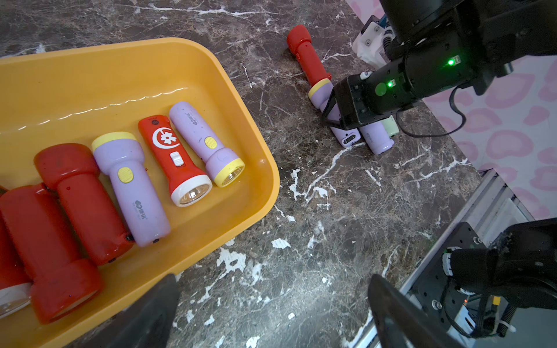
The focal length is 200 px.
Okay, and how long is the red flashlight near [66, 166]?
Answer: ~12.1 centimeters
If you measured the lilac flashlight near [119, 155] with a tape, what would you get along its longest side?
Answer: ~12.1 centimeters
What distance is the yellow tray near [82, 93] from the camera at?
Answer: ~23.8 centimeters
What is the Euclidean distance between the yellow tray near [82, 93] and the lilac flashlight near [119, 155]?
Answer: ~10.2 centimeters
